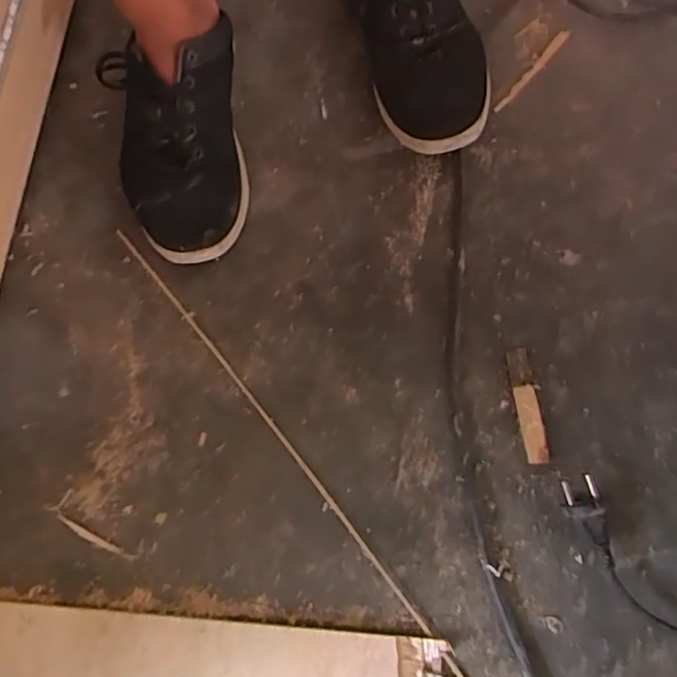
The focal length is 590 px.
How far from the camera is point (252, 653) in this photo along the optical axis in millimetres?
436

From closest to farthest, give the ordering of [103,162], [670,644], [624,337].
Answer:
[670,644]
[624,337]
[103,162]

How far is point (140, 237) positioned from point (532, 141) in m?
0.377

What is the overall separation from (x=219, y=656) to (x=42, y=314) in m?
0.322

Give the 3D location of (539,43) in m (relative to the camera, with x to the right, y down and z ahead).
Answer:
(0.199, -0.292, 0.580)

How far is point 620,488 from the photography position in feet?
1.554

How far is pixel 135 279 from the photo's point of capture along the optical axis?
52.2 centimetres

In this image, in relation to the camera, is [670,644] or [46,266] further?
[46,266]

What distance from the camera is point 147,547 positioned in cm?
46.5

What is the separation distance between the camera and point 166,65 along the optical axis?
484mm

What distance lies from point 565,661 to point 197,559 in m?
0.290

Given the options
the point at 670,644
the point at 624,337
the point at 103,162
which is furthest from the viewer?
the point at 103,162

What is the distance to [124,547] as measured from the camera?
0.464 meters

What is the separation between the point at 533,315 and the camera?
51.3cm

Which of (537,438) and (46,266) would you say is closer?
(537,438)

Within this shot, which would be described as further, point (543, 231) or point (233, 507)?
point (543, 231)

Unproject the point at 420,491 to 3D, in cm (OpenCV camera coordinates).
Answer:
(6.6, 12.4, 47.3)

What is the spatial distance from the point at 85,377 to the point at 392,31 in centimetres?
40.6

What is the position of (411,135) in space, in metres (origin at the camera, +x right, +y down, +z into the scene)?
(0.065, -0.180, 0.520)

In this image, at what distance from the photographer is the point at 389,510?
1.539 feet

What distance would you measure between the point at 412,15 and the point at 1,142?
0.375m

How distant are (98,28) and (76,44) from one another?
0.028 m

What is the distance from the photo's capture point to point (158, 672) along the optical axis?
43.4cm
